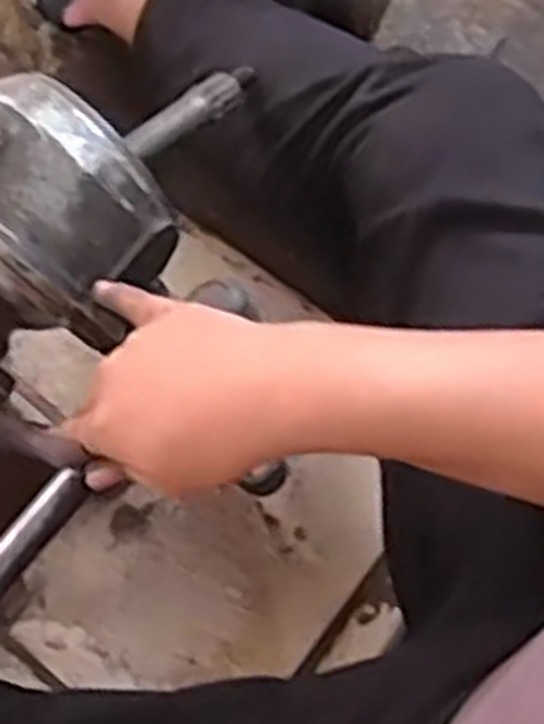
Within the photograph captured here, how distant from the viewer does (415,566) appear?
24.18 inches

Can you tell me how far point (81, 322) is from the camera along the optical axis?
2.090 ft

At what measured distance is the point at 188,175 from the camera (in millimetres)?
995

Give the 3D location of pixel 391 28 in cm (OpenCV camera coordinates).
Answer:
(11.5, -32.3, 104.2)

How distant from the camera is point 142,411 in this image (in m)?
0.51

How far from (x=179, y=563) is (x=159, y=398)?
0.42m

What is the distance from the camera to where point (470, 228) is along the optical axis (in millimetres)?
644

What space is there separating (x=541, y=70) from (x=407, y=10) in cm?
14.1

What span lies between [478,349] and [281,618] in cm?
44.8

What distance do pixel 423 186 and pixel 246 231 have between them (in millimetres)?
338

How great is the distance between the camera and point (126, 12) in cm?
95.7

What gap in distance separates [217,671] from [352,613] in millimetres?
121

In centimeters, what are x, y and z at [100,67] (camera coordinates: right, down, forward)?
(-16.3, -28.1, 100.9)

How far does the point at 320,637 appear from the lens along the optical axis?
890mm

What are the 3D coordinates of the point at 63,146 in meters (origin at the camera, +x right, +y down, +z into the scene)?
(-0.121, -0.126, 0.618)

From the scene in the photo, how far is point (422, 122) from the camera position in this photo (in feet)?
2.27

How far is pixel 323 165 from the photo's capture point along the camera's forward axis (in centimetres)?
78.2
